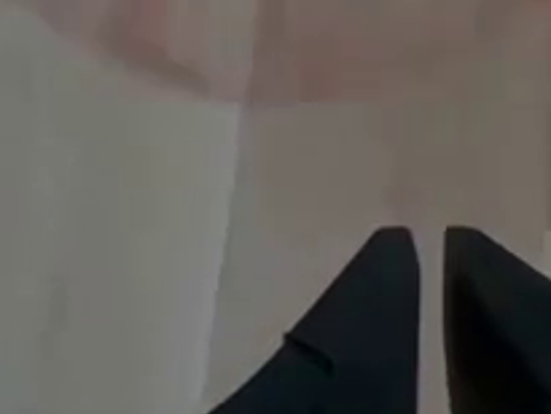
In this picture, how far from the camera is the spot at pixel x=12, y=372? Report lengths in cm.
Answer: 22.6 cm
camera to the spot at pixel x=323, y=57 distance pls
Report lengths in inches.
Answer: 9.8 in
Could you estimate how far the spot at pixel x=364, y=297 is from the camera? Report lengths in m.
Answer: 0.084 m
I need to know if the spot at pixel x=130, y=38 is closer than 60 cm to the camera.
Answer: Yes
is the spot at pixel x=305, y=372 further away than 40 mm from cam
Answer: Yes
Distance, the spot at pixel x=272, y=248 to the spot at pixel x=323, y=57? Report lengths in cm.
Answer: 5.8 cm
